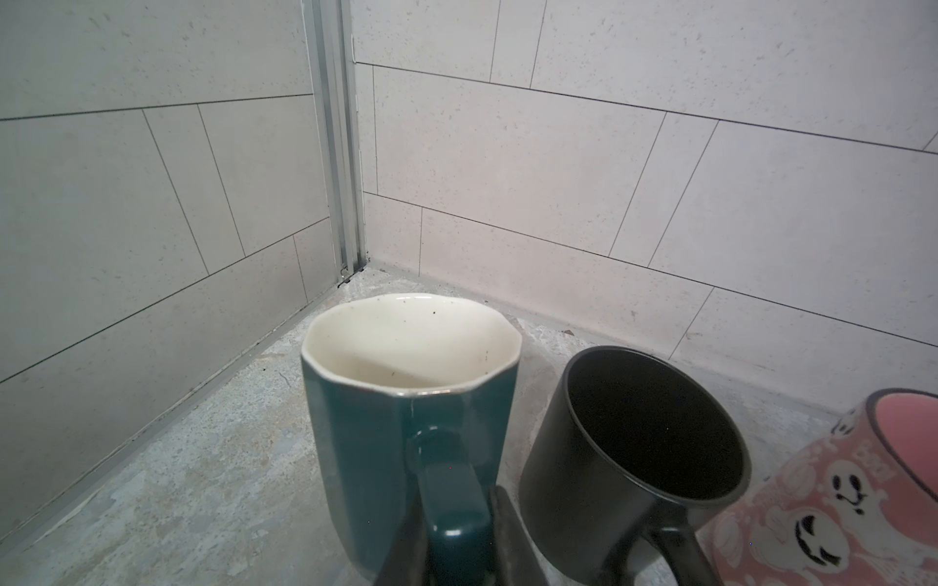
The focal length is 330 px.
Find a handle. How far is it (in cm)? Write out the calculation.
Location: (457, 515)
Edge pixels: (423, 513), (486, 502)
Apparent size = sqrt((486 - 423)**2 + (513 - 502)**2) = 64 px
Physical size ~ 1.5 cm
Depth = focal length * physical size / apparent size = 330 * 1.5 / 64 = 7.7 cm
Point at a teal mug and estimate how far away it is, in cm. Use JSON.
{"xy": [418, 434], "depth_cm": 9.6}
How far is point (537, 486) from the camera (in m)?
0.182
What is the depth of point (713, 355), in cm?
34.1
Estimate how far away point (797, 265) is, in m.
0.278
